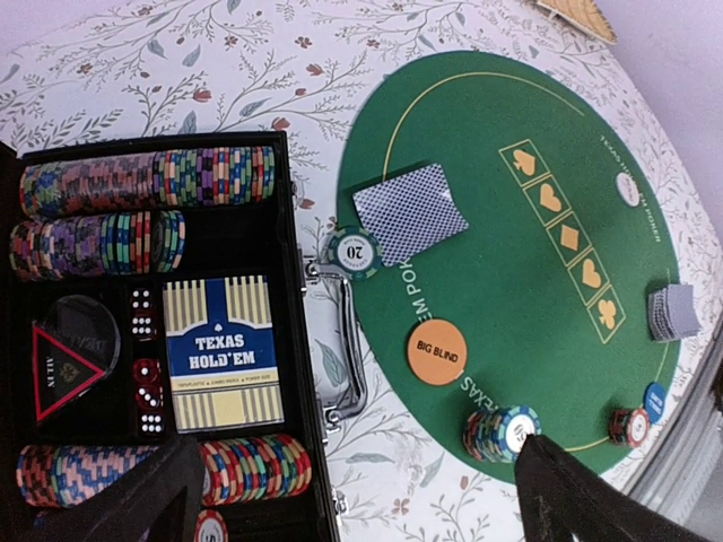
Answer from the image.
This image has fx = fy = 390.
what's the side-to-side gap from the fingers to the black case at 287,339 43 mm left.
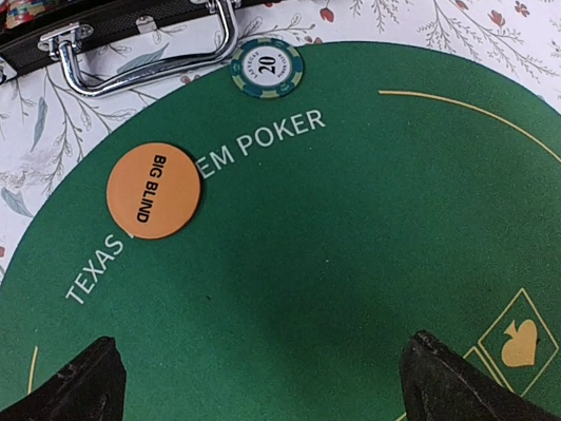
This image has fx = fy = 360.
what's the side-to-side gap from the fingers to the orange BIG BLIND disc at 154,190 52 mm left.
